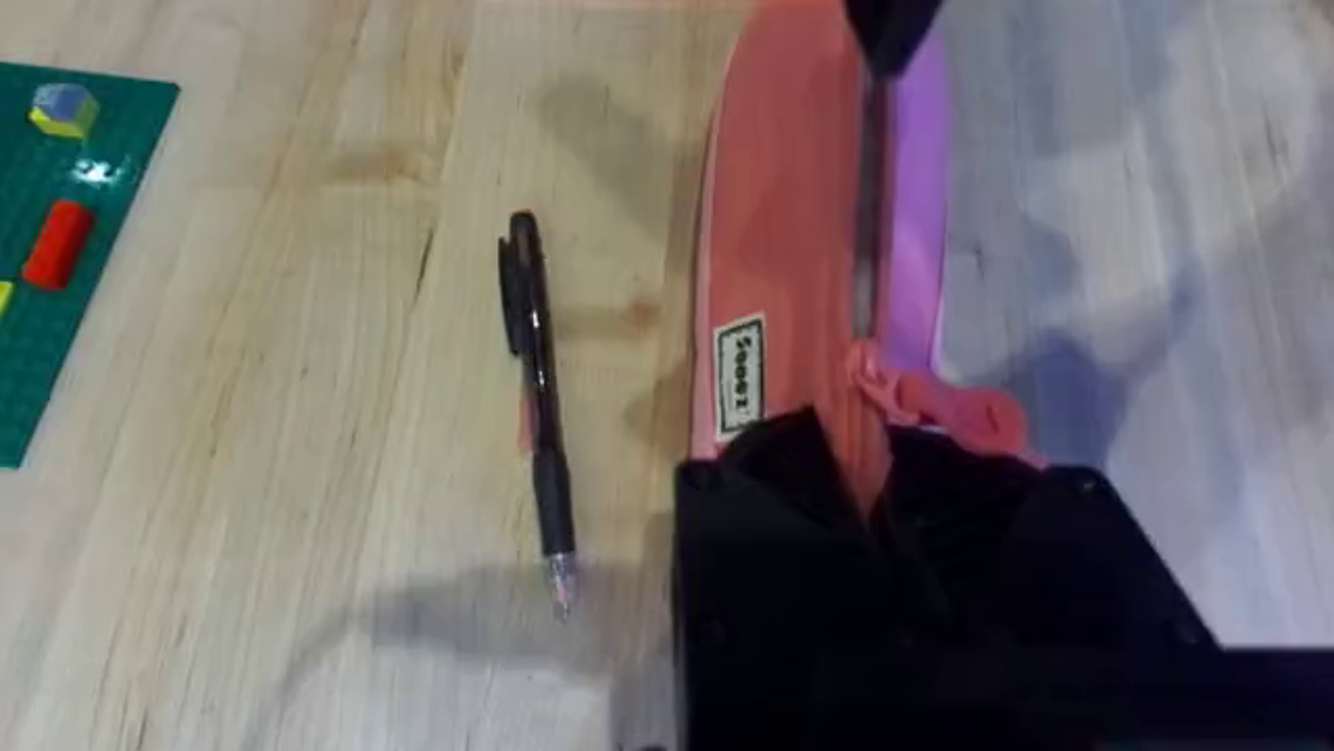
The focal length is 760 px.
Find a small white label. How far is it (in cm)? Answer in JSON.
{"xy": [738, 336], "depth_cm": 21.2}
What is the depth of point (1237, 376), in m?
0.28
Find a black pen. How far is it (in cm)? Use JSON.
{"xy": [526, 303], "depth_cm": 27.4}
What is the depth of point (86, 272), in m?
0.28
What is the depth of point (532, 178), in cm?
30.0
